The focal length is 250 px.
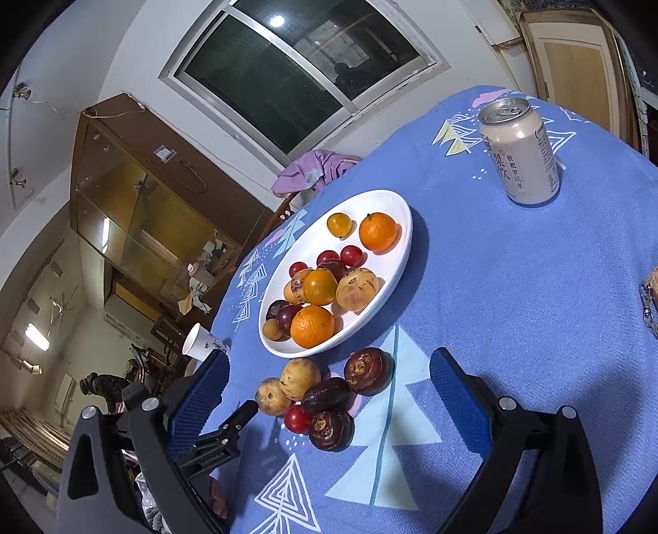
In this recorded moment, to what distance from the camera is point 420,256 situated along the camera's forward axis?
0.258m

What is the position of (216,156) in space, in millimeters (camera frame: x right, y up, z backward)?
(-713, 774, -1329)

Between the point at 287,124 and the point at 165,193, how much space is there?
82.1 centimetres

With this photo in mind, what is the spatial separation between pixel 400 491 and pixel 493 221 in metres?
0.250

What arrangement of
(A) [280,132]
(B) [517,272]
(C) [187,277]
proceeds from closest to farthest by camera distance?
(B) [517,272] → (A) [280,132] → (C) [187,277]

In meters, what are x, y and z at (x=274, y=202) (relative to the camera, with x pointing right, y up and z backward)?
(-0.368, 0.509, -1.574)

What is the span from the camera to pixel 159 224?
4.220ft

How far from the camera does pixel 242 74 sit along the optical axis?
106.5 centimetres

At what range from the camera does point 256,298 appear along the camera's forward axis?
53.4 cm

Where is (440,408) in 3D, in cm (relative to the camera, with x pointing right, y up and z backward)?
(7.9, -9.2, -15.3)

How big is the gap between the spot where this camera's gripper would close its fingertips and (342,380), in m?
0.098

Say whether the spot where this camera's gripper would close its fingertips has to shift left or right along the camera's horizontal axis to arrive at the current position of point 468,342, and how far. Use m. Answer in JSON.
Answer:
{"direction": "right", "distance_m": 0.103}

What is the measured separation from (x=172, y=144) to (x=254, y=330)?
137.3 centimetres

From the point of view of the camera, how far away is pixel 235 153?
4.323 ft

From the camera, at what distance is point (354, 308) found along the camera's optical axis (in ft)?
0.798

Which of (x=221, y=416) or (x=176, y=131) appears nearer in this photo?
(x=221, y=416)

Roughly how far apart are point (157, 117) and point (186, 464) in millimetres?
1794

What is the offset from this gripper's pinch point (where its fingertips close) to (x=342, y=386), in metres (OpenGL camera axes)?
(0.009, -0.056, -0.078)

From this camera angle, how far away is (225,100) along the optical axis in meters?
1.193

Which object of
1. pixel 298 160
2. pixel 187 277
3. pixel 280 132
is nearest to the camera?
pixel 298 160

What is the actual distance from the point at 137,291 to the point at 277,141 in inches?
136.95

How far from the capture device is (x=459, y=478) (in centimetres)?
10.9

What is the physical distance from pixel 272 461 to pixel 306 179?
1134 millimetres

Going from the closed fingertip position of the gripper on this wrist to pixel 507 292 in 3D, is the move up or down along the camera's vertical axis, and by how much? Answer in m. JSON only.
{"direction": "up", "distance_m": 0.027}

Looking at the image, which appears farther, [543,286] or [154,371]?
[154,371]

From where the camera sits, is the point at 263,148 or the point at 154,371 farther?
the point at 154,371

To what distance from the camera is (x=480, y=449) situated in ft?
0.200
